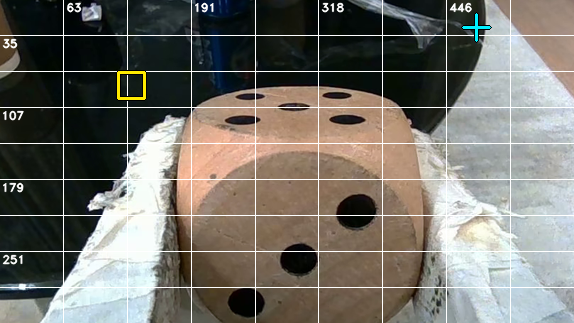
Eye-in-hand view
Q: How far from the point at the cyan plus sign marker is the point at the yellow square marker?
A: As the crow flies, the point at the yellow square marker to the point at the cyan plus sign marker is 38.4 cm.
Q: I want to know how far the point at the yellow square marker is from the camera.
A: Seen from the camera, the point at the yellow square marker lies at a depth of 46.3 cm.
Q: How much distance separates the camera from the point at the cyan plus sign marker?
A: The camera sees the point at the cyan plus sign marker at a depth of 52.6 cm.
